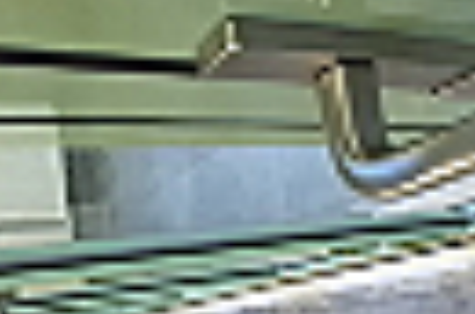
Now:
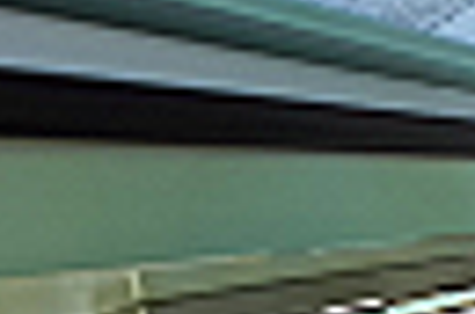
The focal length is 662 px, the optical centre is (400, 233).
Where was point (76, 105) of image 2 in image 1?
moved
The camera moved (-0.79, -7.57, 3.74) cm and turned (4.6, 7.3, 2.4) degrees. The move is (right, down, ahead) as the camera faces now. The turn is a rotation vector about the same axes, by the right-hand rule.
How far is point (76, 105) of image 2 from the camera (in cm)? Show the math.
In image 1: it moved, so can't triangulate
Depth ≈ 9.7 cm
